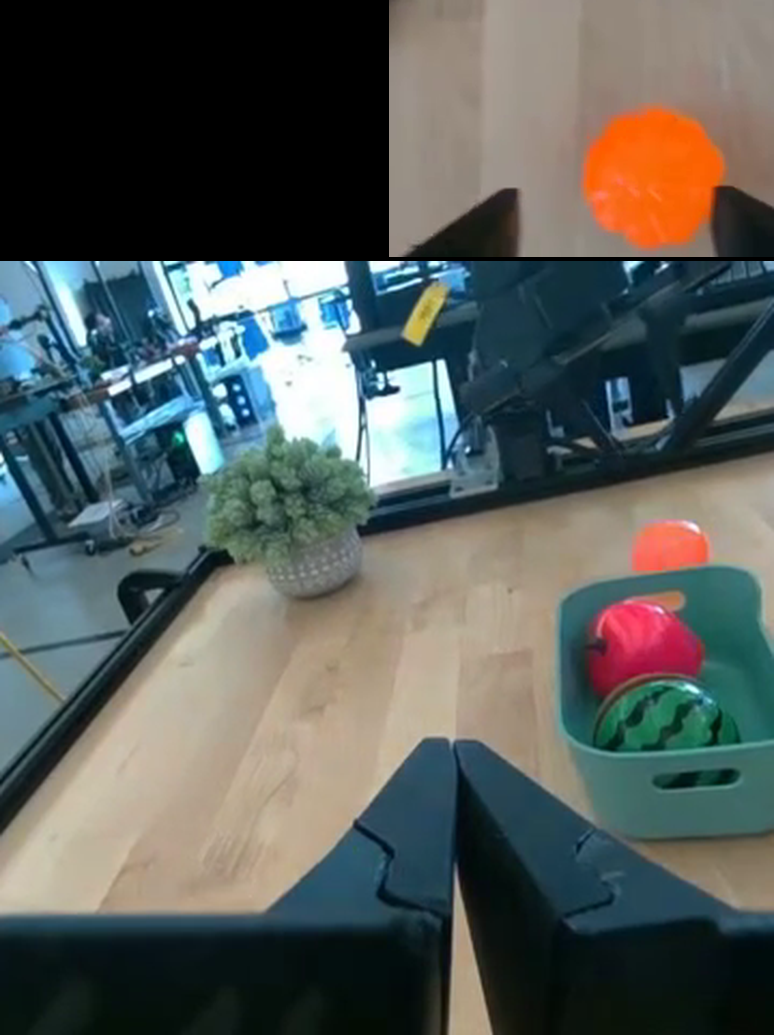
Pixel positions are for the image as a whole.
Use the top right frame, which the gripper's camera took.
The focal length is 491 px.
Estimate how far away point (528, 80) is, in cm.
22.1
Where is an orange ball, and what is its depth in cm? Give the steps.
Position in the image: (653, 177)
Endpoints: (629, 241), (674, 111)
Size in the image = √((674 - 629)² + (241 - 111)²) = 138 px
Actual size ≈ 4.9 cm
Depth = focal length · actual size / size in the image = 491 · 4.9 / 138 = 17.4 cm
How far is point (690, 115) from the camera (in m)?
0.20
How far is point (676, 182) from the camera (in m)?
0.17
